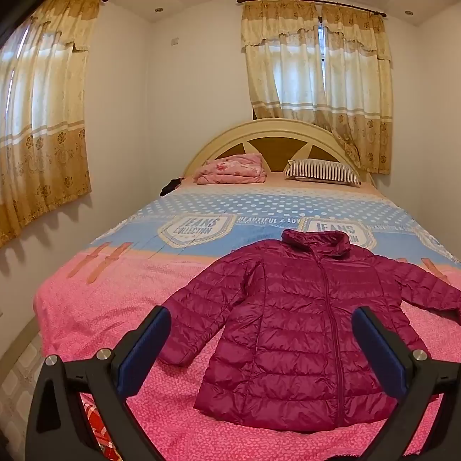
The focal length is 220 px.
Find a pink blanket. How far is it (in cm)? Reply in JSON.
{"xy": [243, 168], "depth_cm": 165.6}
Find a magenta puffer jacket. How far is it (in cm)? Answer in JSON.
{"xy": [288, 365], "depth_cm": 33.5}
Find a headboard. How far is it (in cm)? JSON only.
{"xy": [280, 139], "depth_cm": 188.4}
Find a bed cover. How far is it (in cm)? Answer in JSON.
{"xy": [101, 295], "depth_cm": 48.2}
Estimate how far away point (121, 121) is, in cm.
156.7
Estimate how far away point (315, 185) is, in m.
1.626
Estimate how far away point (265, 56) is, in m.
1.524
